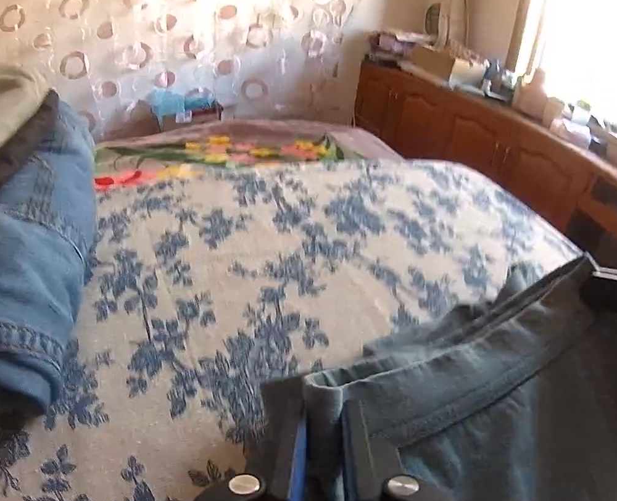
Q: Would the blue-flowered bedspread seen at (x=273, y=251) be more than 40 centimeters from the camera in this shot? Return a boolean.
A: false
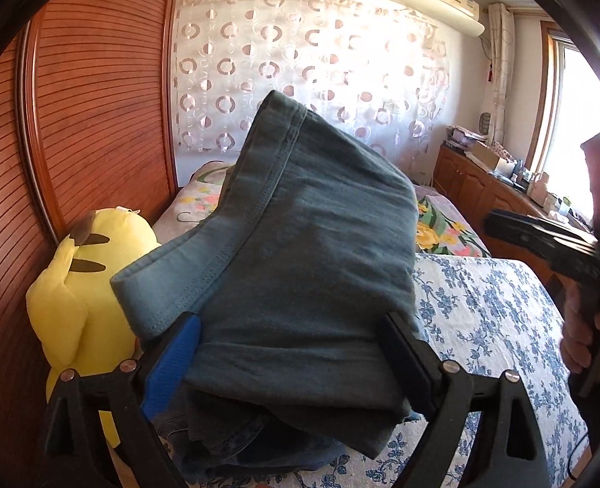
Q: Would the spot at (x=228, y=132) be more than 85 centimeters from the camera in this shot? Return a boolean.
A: true
